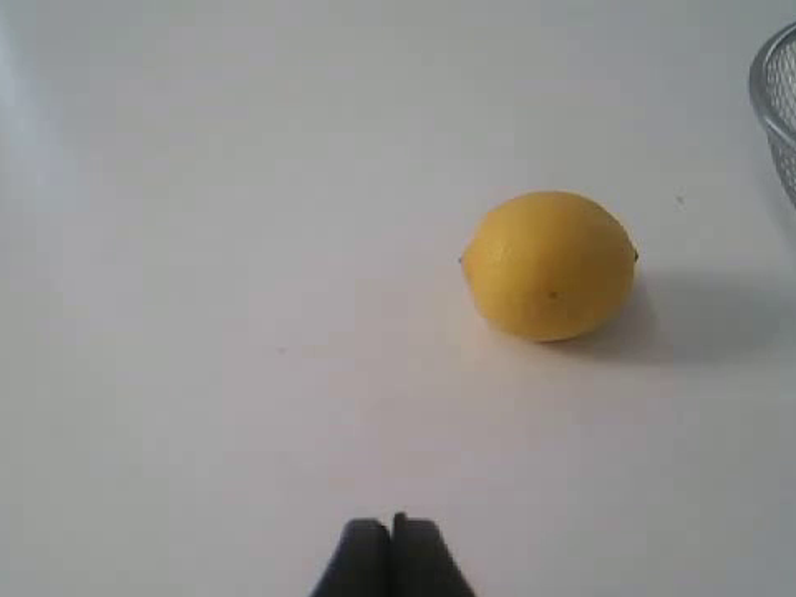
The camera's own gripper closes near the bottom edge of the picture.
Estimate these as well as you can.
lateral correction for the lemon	right
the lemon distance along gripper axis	7 inches
